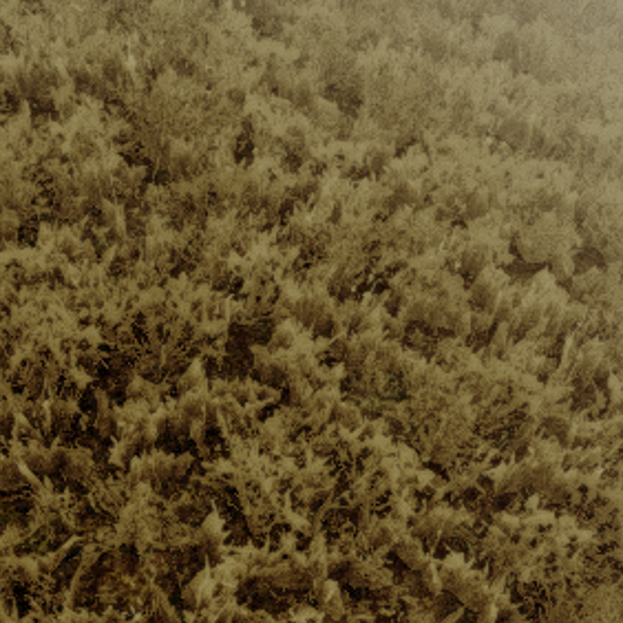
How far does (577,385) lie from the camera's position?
177 inches

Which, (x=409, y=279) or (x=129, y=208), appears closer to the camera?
(x=409, y=279)

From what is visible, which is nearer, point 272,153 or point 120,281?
point 120,281

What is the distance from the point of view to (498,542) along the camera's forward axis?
3.49m

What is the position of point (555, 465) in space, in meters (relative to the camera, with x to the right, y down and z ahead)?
(1.33, 0.83, 3.65)

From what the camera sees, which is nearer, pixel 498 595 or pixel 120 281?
pixel 498 595

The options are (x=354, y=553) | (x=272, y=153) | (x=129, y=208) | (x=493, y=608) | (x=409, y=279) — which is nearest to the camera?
(x=493, y=608)

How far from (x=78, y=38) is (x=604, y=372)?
4.39m

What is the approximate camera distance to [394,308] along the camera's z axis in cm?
460

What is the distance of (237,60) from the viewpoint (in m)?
5.64

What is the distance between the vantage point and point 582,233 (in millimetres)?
5424

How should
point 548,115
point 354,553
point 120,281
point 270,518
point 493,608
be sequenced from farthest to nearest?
point 548,115
point 120,281
point 270,518
point 354,553
point 493,608

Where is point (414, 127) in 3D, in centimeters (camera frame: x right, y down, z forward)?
(90, -156, 595)

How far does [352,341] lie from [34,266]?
67.7 inches

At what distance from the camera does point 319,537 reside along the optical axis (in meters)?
3.13

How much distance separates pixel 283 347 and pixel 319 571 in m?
1.35

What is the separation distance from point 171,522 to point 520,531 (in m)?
1.68

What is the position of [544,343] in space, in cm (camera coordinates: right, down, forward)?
(152, 21, 437)

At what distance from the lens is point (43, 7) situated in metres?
5.60

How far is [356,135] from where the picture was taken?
5497 mm

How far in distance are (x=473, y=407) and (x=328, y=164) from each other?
90.0 inches

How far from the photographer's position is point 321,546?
3065 millimetres

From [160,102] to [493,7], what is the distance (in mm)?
4562
